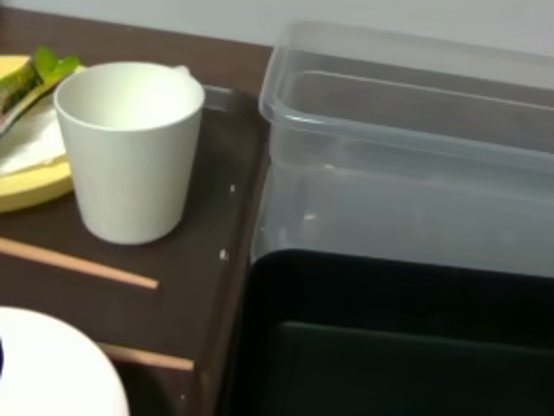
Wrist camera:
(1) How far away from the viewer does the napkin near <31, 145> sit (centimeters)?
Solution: Roughly 41.1 centimeters
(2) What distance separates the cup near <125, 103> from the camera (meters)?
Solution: Roughly 0.360 meters
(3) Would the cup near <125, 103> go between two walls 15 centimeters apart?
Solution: Yep
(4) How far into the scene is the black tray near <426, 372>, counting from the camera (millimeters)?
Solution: Roughly 301 millimeters
